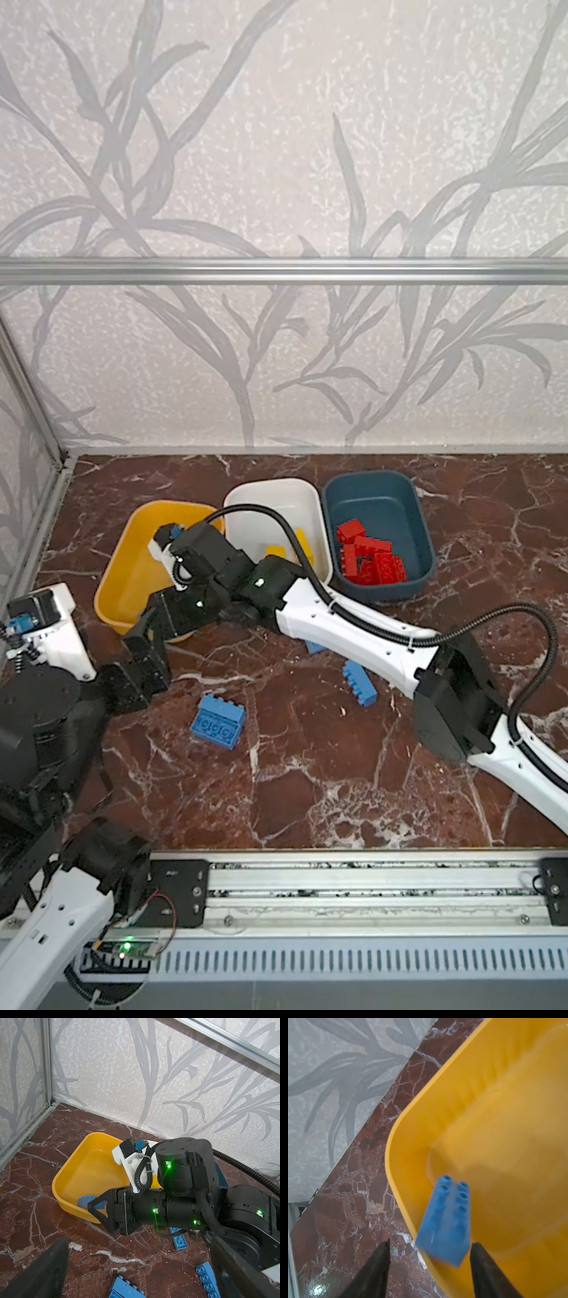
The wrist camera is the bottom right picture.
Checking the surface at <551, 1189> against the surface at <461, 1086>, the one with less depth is the surface at <551, 1189>.
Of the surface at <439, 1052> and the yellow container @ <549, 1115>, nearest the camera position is the yellow container @ <549, 1115>.
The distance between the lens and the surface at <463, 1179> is 173 millimeters.
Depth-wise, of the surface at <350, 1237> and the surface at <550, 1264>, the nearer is the surface at <550, 1264>.
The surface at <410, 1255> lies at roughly 189 millimeters from the camera.
